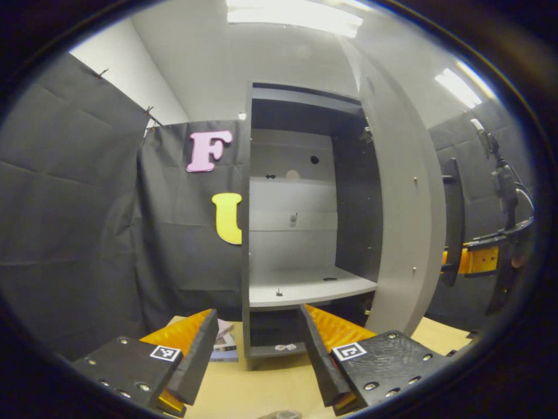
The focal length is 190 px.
The spot at pixel (340, 166) and the cabinet door located at (405, 221) are 15.2 in apart.
Looking through the camera, the pale shelf located at (307, 286) is about 18.4 in away.
The distance separating the pale shelf located at (307, 286) and the spot at pixel (192, 143) is roughly 40.9 in.
Seen from the camera, the cabinet door located at (405, 221) lies at a depth of 13.8 in.
